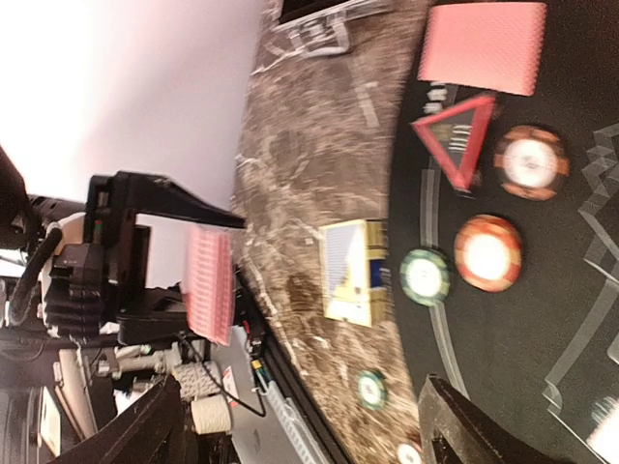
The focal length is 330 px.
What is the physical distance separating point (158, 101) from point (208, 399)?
0.71m

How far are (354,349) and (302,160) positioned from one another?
22.5 centimetres

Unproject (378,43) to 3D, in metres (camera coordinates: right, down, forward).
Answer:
(0.072, -0.174, 0.265)

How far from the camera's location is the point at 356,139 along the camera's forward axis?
0.30 meters

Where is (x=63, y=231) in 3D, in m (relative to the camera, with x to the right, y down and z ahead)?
(-0.124, 0.000, 0.143)

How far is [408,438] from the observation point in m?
0.23

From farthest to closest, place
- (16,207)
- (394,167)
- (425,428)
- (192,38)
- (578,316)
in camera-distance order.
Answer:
(192,38)
(394,167)
(16,207)
(578,316)
(425,428)

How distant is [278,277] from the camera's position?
18.25 inches

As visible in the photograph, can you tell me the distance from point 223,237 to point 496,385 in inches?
7.60

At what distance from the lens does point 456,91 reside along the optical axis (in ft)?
0.65

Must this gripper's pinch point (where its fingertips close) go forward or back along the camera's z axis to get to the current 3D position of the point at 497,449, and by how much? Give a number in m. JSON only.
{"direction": "back", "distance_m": 0.041}

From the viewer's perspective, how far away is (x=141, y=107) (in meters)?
0.53

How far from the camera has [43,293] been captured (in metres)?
0.10

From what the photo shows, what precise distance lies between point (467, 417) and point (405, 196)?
0.20 meters

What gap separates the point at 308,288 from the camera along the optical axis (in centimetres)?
39.1

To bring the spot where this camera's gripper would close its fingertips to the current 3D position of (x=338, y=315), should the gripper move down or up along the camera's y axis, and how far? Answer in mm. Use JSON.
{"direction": "down", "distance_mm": 25}

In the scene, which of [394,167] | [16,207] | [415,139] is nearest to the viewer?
[16,207]

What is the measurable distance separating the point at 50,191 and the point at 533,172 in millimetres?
709

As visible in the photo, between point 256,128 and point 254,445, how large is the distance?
24.21 inches

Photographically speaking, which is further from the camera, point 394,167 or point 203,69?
point 203,69

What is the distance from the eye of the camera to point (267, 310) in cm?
50.2

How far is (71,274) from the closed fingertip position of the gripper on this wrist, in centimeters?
9.9

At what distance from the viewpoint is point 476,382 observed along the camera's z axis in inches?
7.37

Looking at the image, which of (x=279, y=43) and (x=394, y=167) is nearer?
(x=394, y=167)

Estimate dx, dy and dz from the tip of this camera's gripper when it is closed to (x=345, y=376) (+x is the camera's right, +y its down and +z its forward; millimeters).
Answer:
(47, 100, 231)

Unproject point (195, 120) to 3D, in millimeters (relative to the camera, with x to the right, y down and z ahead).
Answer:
(-200, -214, 587)

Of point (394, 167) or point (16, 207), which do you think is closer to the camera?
point (16, 207)
